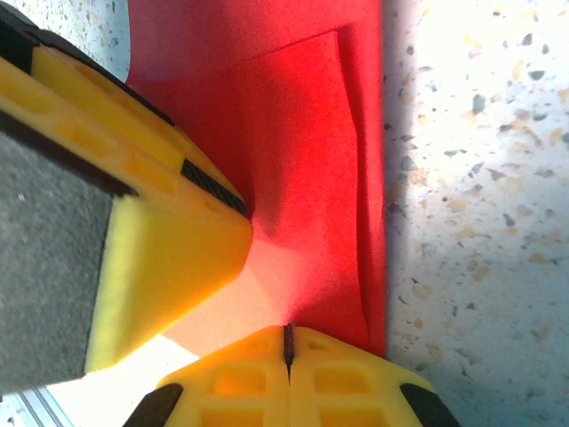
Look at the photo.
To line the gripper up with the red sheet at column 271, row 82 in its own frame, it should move 0.5 centimeters to the left and 6.4 centimeters up.
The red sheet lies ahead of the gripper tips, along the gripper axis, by 2.2 centimeters.
